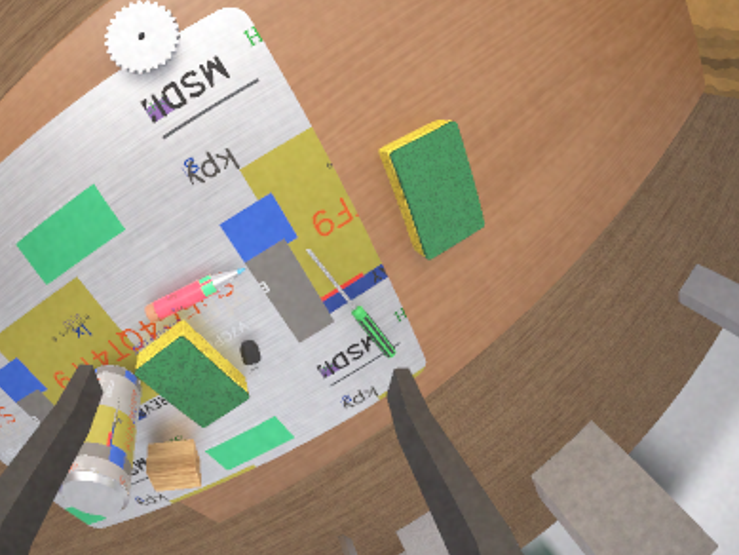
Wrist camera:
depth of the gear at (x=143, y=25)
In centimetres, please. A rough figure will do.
20 centimetres
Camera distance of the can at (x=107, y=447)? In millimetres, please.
223 millimetres
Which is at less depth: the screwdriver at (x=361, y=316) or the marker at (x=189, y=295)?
The marker
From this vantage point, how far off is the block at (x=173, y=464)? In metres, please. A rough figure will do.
0.33 metres
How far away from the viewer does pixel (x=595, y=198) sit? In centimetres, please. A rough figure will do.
47 centimetres
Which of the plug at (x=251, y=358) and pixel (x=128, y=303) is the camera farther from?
The plug at (x=251, y=358)
